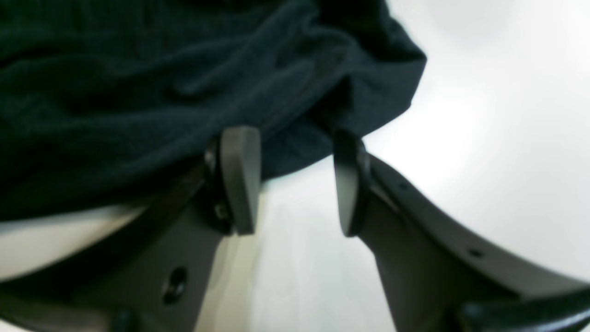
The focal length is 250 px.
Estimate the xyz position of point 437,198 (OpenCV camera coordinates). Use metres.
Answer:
(0.091, 0.021, 0.162)

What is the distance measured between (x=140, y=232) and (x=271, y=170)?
3.45 inches

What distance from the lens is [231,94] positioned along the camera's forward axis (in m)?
0.143

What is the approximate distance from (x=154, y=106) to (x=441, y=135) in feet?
0.589

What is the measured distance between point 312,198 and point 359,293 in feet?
0.202

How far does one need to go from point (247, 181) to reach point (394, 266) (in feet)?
0.173

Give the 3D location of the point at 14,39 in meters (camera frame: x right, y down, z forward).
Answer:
(-0.152, -0.069, 0.133)

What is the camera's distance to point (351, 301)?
14.5 centimetres

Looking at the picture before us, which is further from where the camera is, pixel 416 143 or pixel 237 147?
pixel 416 143

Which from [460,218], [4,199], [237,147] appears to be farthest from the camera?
[460,218]

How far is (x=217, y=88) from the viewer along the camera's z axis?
0.143m

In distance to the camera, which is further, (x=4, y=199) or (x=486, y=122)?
(x=486, y=122)

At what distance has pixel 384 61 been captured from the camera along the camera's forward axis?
0.525ft

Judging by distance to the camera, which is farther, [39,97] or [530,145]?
[530,145]

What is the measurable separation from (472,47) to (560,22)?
9.2 cm

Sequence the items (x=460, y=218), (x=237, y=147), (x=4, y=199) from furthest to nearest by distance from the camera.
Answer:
1. (x=460, y=218)
2. (x=4, y=199)
3. (x=237, y=147)

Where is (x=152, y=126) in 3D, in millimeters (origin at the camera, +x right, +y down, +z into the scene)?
(-74, -21, 131)

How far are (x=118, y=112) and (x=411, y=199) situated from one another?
0.485 feet

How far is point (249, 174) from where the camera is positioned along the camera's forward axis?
0.292 ft

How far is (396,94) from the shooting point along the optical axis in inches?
6.24

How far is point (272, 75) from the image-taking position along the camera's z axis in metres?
0.147

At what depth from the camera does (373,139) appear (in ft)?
0.522

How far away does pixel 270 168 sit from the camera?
5.61 inches
